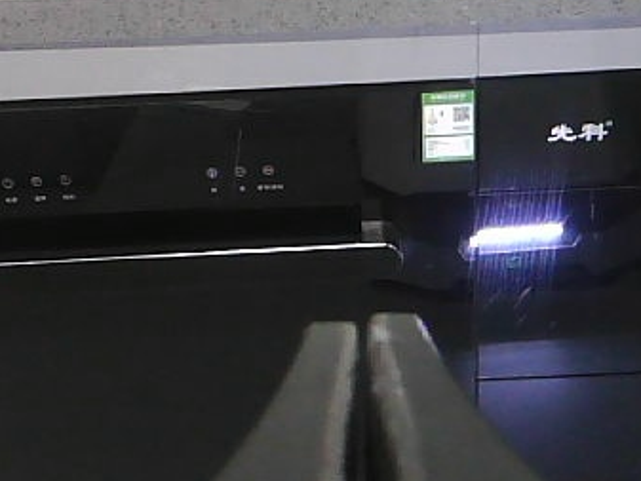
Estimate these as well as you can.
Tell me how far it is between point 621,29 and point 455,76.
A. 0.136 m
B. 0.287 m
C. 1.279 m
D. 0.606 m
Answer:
A.
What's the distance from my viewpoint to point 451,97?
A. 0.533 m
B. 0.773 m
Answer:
B.
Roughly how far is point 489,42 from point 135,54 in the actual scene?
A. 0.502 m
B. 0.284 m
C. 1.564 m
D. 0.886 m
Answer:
B.
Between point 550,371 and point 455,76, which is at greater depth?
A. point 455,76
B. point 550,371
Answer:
B.
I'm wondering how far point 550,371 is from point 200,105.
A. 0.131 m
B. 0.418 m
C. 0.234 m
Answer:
B.
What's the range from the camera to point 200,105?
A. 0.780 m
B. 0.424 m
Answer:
A.
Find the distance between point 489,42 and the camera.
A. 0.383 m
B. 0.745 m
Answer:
B.
